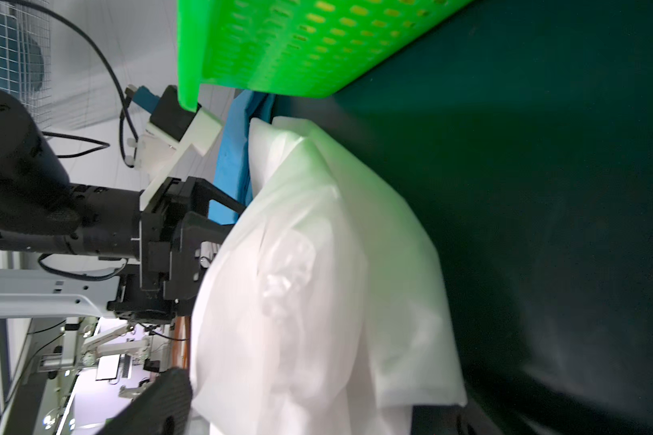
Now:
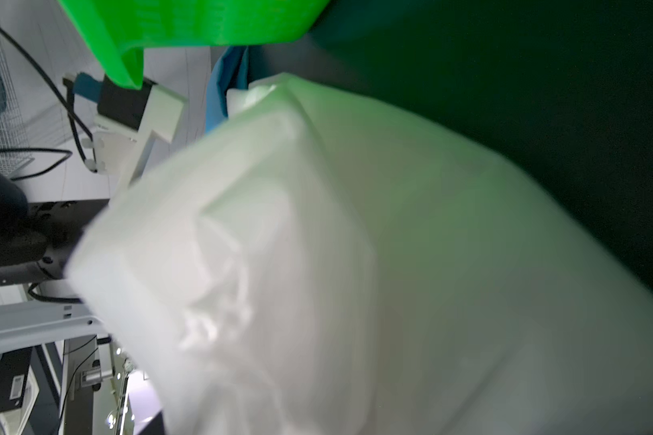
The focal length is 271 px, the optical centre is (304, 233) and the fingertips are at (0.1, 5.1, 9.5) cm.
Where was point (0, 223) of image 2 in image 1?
[47, 198]
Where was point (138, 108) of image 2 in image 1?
[183, 123]
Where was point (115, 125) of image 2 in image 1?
[160, 133]
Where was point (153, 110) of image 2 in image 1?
[196, 127]
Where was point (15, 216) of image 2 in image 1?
[60, 194]
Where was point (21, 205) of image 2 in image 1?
[65, 185]
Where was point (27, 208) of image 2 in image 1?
[68, 188]
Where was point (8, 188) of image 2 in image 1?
[60, 170]
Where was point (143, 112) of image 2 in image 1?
[187, 128]
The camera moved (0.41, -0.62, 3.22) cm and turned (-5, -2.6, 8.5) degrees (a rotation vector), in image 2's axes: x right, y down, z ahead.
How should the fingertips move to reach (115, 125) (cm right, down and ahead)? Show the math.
In image 1: (160, 133)
Lens distortion: small, but non-square pixels can throw off triangulation
Depth by eye: about 20.8 cm
Right of the camera: about -14.7 cm
Down from the camera: about -7.8 cm
From the fingertips = (right, down, depth) - fingertips = (-14.7, -7.8, 20.8) - (0.1, 5.1, 9.5) = (-14.8, -12.9, 11.3) cm
Between the fingers? no
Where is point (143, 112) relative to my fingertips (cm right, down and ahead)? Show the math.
In image 1: (187, 128)
Lens distortion: small, but non-square pixels can throw off triangulation
Depth by eye: about 21.1 cm
Right of the camera: about -12.6 cm
Down from the camera: about -8.9 cm
From the fingertips = (right, down, depth) - fingertips = (-12.6, -8.9, 21.1) - (0.1, 5.1, 9.5) = (-12.7, -14.0, 11.6) cm
Between the fingers? no
